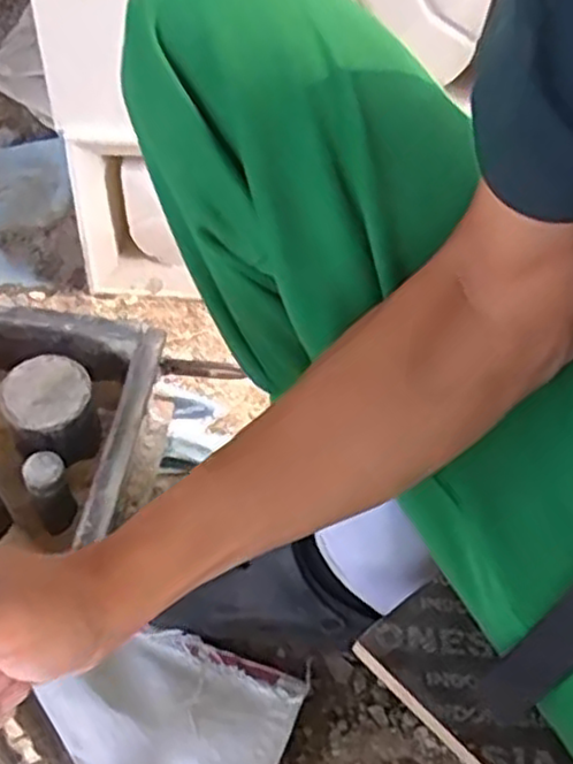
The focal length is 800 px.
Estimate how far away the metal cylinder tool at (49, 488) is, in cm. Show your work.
Opposite edges: (35, 452), (66, 530)
Actual size across the line of sight ≈ 6.7 cm
Apparent size = √((66 - 35)² + (530 - 452)²) = 84 px
Depth = focal length × actual size / apparent size = 800 × 6.7 / 84 = 63.8 cm
